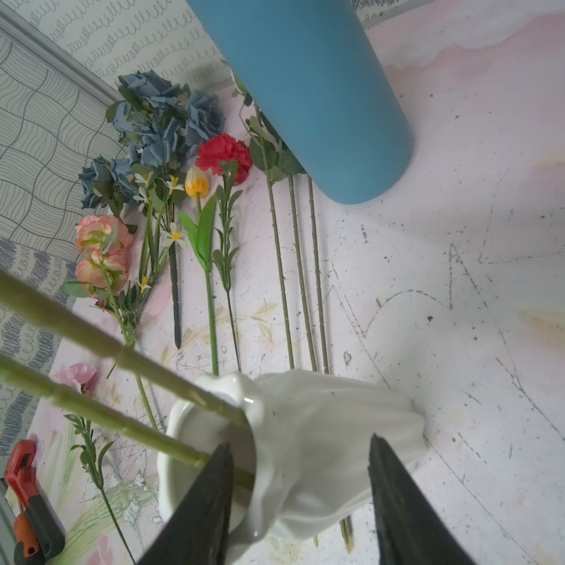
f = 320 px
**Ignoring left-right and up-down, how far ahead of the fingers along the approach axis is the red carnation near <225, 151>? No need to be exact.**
Approximately 14 inches.

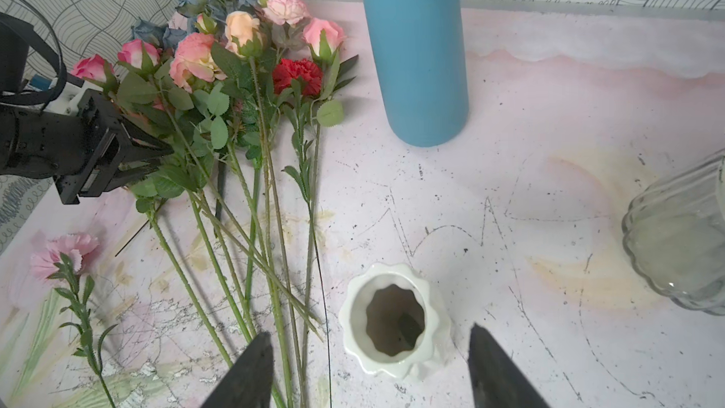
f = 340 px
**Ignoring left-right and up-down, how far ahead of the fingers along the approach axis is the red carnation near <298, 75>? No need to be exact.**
Approximately 15 inches.

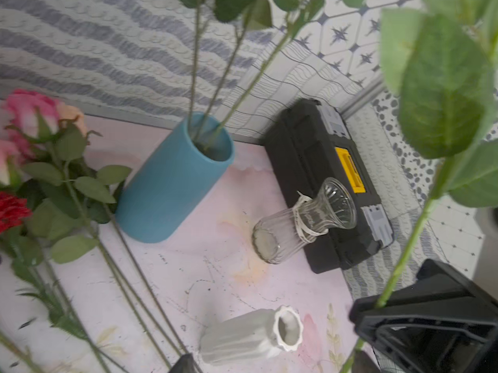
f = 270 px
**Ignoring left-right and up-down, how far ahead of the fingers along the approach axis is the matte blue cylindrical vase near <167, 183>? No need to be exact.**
Approximately 10 inches.

